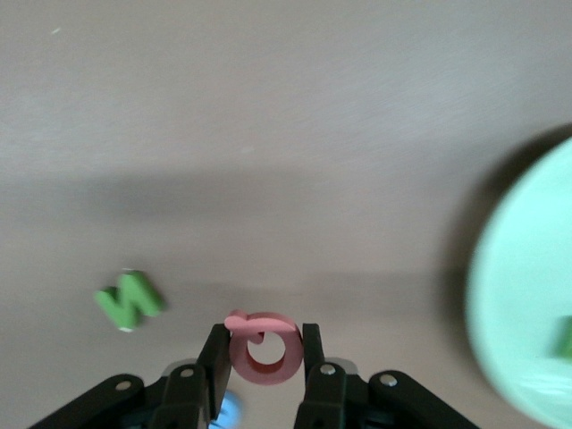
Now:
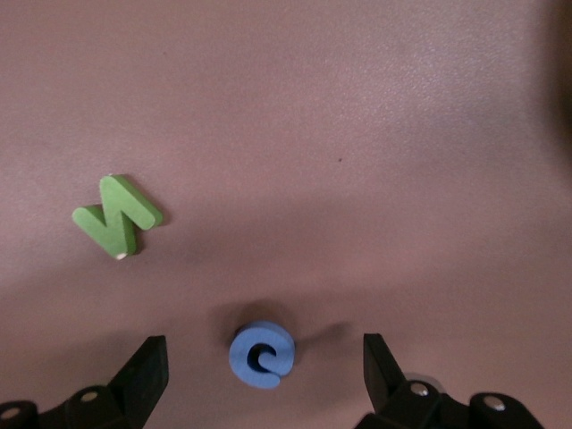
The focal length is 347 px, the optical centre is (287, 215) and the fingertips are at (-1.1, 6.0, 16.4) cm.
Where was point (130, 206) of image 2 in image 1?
[138, 298]
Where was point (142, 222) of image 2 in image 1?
[145, 310]
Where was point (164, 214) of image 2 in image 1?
[161, 305]
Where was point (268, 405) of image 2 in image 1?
out of view
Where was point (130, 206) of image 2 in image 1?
[139, 298]
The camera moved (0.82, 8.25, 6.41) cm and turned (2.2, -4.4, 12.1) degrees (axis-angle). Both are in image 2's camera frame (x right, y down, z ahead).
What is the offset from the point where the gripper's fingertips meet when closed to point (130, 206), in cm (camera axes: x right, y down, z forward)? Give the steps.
Match in image 1: (138, 298)
Lens distortion: small
With the camera's turn undone = (138, 298) rotated by (-2.2, 4.4, -12.1) degrees = (188, 336)
Disparity in y = 336 - 206 = 130 px
Pixels from centre = 336 - 215 = 121 px
Depth = (focal length * move down - pixels from centre * move ahead) / disparity = (347 * 8.25 - 121 * 6.41) / 130 = (2862.75 - 775.61) / 130 = 2087.14 / 130 = 16.1 cm
Right of the camera = (x - centre x) * depth / focal length = (130 - 287) * 16.1 / 347 = -7.3 cm
Down from the camera = (y - centre y) * depth / focal length = (206 - 215) * 16.1 / 347 = -0.4 cm
From the fingertips = (right, down, depth) - fingertips = (-7.3, -0.4, 16.1) - (-1.1, 6.0, 16.4) = (-6.2, -6.4, -0.3) cm
Would the fingertips close on that exact spot? no
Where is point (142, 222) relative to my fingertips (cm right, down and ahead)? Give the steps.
Match in image 1: (145, 310)
Lens distortion: small
With the camera's turn undone = (145, 310) rotated by (-2.2, 4.4, -12.1) degrees = (197, 346)
Disparity in y = 346 - 222 = 124 px
Pixels from centre = 346 - 215 = 131 px
Depth = (focal length * move down - pixels from centre * move ahead) / disparity = (347 * 8.25 - 131 * 6.41) / 124 = (2862.75 - 839.71) / 124 = 2023.04 / 124 = 16.3 cm
Right of the camera = (x - centre x) * depth / focal length = (142 - 287) * 16.3 / 347 = -6.8 cm
Down from the camera = (y - centre y) * depth / focal length = (222 - 215) * 16.3 / 347 = 0.3 cm
From the fingertips = (right, down, depth) - fingertips = (-6.8, 0.3, 16.3) - (-1.1, 6.0, 16.4) = (-5.7, -5.7, -0.1) cm
Would the fingertips close on that exact spot? no
